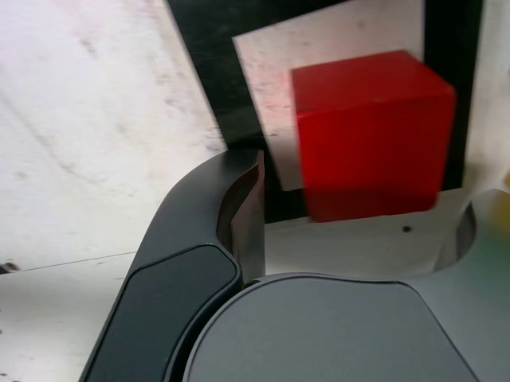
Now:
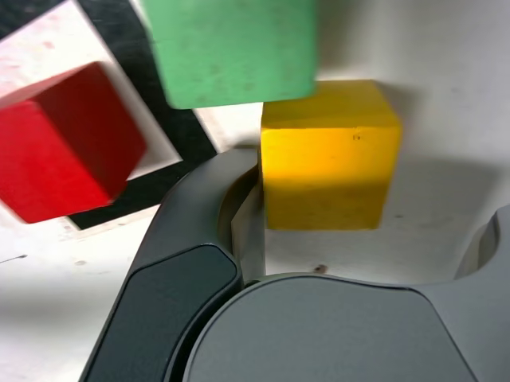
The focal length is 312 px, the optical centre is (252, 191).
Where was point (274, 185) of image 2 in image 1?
moved
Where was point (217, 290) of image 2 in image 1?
on the gripper
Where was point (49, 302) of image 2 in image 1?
hidden
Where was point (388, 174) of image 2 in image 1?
moved
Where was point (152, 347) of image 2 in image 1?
on the gripper
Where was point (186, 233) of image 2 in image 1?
on the gripper
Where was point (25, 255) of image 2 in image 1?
hidden
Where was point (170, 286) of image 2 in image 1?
on the gripper
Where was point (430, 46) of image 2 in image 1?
out of view
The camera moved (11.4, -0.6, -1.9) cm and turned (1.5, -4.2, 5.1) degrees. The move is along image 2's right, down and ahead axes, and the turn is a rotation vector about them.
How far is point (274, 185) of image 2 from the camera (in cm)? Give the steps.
Match in image 1: it moved, so can't triangulate
Estimated depth ≈ 9.5 cm
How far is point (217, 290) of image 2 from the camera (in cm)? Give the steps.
Match in image 1: it moves with the camera, so can't triangulate
Estimated depth ≈ 6.6 cm
